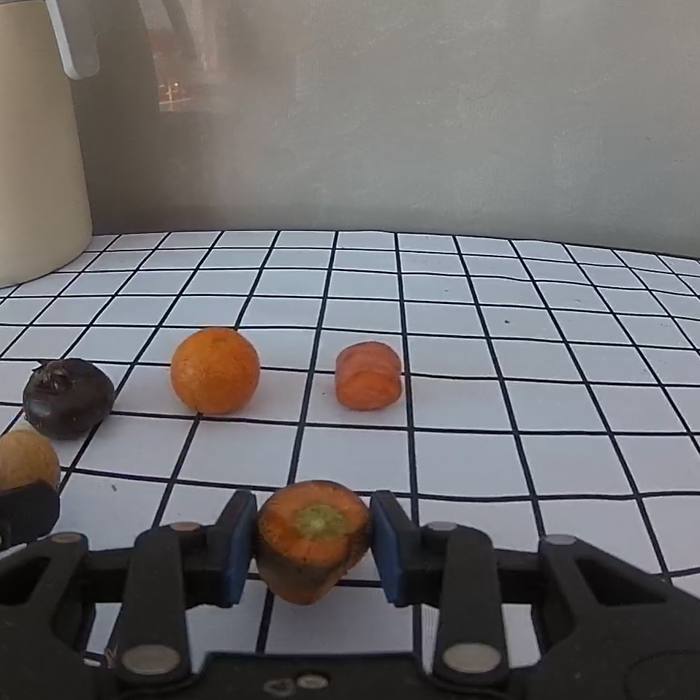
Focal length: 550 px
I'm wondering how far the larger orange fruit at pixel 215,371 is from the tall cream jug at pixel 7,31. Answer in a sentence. The tall cream jug at pixel 7,31 and the larger orange fruit at pixel 215,371 sit about 11.8 in from each other.
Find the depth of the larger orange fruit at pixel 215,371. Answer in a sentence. The larger orange fruit at pixel 215,371 is at a depth of 9.0 in.
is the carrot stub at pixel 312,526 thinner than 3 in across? Yep
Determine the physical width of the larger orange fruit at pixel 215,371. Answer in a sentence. The true width of the larger orange fruit at pixel 215,371 is 1.5 in.
